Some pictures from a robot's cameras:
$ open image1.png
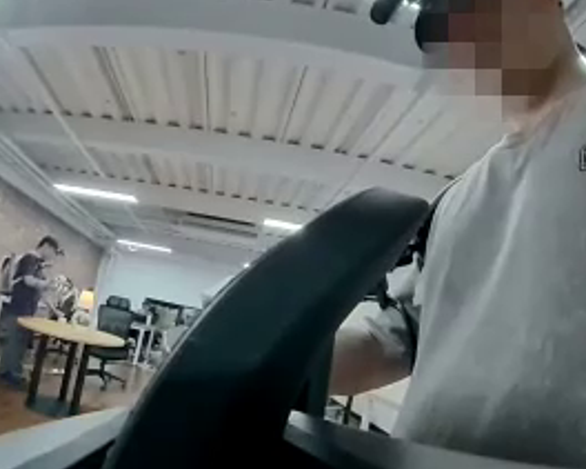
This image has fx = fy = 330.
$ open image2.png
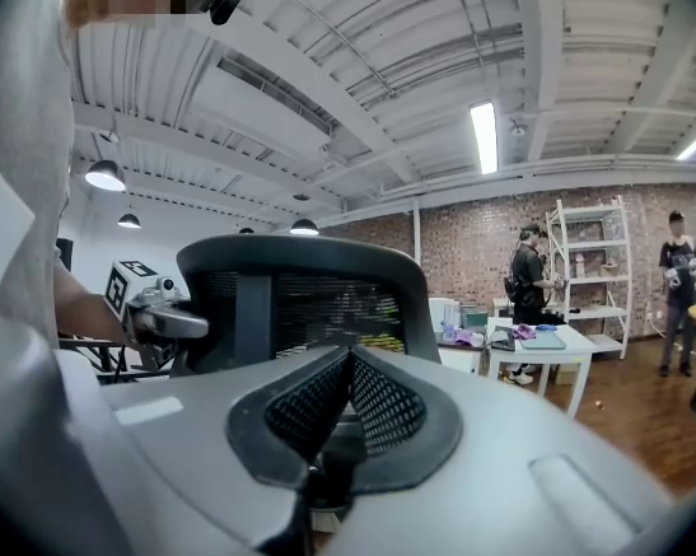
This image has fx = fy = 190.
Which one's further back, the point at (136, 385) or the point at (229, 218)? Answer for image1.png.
The point at (229, 218).
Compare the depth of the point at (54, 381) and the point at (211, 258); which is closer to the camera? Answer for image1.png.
The point at (54, 381).
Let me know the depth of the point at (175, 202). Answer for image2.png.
3.93 m.
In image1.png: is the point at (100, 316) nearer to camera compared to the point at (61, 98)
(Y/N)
N.
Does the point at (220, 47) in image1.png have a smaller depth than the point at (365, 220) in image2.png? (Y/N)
Y.
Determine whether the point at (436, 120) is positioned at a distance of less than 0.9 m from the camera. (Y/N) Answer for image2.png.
N.
